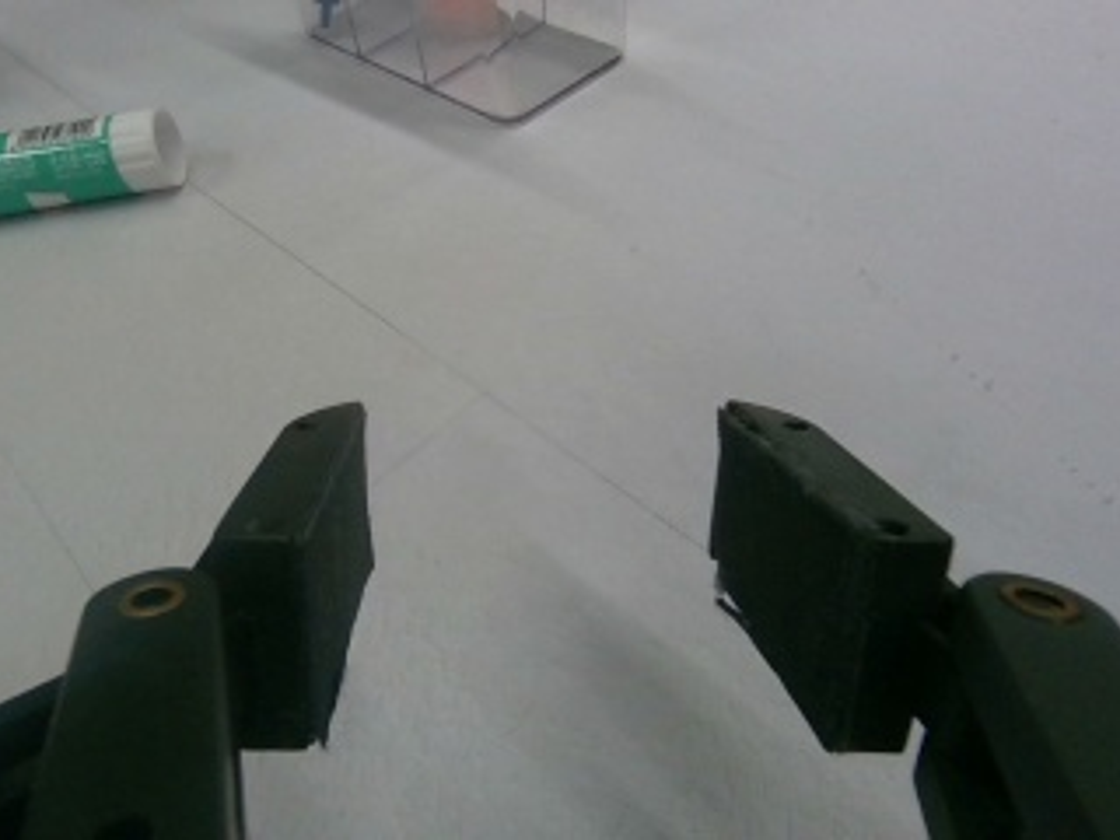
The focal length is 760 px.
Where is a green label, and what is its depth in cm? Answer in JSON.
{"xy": [40, 166], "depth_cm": 24.1}
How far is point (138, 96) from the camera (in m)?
0.302
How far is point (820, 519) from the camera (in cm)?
7.4
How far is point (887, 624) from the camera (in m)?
0.068
